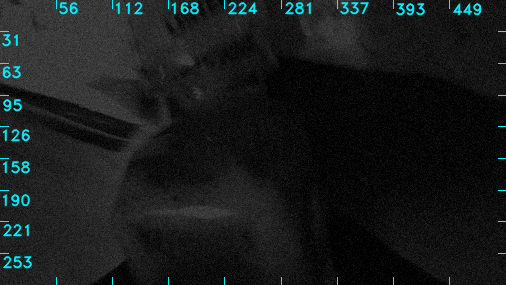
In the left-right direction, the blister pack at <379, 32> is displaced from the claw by 1.3 in right.
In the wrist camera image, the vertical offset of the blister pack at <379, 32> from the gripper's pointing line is 2.7 in up.
